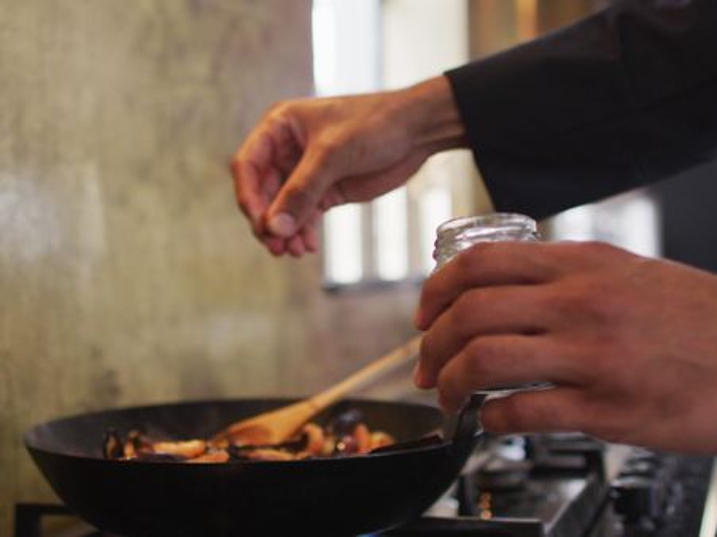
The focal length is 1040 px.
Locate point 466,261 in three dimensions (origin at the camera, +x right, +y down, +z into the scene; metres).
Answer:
(0.06, 0.00, 0.55)

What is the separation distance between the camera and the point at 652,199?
4382 mm

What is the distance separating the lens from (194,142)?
149cm

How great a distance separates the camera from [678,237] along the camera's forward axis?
4335 millimetres

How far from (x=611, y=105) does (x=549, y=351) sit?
595mm

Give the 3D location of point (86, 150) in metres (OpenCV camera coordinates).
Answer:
(-0.33, -0.14, 1.26)

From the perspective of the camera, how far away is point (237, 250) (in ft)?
5.26

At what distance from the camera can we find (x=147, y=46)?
138cm

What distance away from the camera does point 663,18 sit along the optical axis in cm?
102

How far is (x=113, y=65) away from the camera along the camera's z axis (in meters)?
1.32

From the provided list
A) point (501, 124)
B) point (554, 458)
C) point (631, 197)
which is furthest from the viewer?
point (631, 197)

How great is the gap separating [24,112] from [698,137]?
28.5 inches

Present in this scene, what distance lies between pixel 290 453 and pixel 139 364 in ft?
1.20

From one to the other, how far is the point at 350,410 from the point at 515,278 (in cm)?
68

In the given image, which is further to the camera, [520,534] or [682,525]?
[682,525]

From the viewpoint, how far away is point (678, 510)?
115 centimetres

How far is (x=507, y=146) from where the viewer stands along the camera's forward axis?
1061mm

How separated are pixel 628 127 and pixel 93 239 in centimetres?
65

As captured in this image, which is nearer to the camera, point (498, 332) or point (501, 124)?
point (498, 332)

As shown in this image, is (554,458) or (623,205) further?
(623,205)

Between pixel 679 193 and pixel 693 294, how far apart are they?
13.2ft

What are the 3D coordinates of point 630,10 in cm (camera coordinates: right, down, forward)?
(27, -26, 103)

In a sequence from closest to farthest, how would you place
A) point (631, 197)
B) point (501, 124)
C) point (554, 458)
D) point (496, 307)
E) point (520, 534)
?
point (496, 307) < point (520, 534) < point (501, 124) < point (554, 458) < point (631, 197)
